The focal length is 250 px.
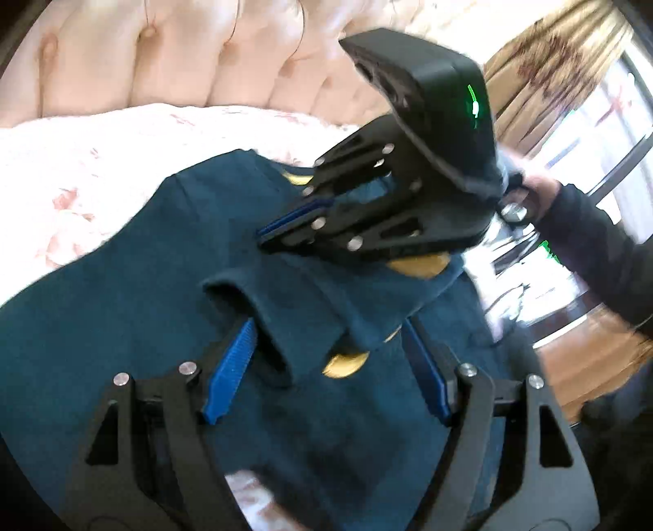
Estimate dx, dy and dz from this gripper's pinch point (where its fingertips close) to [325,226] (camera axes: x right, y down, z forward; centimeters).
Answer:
(-0.2, -5.1, 0.1)

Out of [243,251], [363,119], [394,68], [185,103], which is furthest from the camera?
[363,119]

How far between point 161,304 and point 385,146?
0.158 m

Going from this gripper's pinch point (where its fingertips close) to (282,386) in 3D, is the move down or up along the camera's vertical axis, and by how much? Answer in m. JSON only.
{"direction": "down", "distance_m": 0.039}

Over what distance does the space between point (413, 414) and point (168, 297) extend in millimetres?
185

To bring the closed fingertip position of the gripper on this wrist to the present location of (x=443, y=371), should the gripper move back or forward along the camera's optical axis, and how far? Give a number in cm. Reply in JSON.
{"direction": "back", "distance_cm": 5.9}

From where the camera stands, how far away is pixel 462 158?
0.096m

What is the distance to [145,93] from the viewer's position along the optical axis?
0.210 metres

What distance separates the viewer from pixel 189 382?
0.207 ft

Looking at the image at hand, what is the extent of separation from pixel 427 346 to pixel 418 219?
0.058 m

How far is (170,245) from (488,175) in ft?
0.596

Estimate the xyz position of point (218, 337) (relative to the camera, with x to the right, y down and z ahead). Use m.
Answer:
(-0.063, 0.045, 0.127)

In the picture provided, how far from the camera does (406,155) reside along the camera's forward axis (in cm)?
12.8

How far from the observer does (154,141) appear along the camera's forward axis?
0.607 feet

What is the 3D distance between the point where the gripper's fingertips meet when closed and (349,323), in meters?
0.021

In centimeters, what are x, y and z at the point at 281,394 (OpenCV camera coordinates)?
(-2.8, 8.0, 12.8)

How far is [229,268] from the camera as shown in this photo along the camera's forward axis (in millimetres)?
148

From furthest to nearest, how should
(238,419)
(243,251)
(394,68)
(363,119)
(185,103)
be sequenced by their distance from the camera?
1. (363,119)
2. (185,103)
3. (243,251)
4. (238,419)
5. (394,68)

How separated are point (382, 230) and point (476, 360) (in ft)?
0.708

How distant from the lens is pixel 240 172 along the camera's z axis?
184 millimetres

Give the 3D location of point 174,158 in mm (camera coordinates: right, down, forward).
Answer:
(-146, -92, 190)

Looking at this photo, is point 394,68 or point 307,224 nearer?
point 394,68

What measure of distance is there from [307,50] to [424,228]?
43.2cm

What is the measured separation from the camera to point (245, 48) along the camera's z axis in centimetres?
26.3

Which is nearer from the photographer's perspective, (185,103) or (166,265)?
(166,265)

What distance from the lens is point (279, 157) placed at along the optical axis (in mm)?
285
